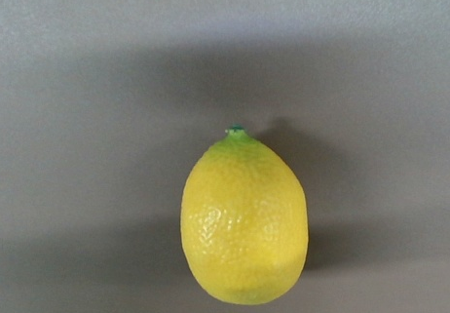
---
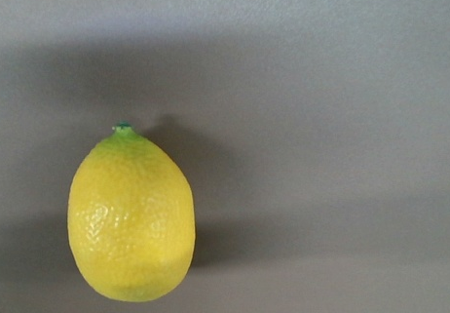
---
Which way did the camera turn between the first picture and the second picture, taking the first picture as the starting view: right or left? Right.
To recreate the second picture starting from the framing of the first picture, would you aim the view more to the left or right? Right.
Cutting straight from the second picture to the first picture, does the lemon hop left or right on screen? Right.
